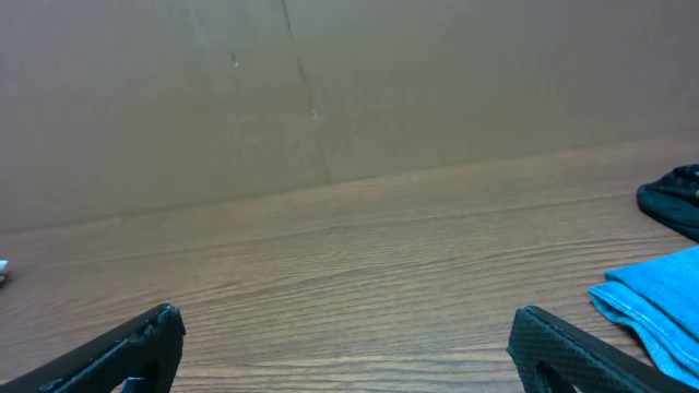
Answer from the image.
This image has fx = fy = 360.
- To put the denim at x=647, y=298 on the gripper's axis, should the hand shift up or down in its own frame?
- It's down in the gripper's frame.
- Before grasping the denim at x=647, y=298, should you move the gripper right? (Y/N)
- Y
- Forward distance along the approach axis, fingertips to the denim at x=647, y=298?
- 5.6 in or so.
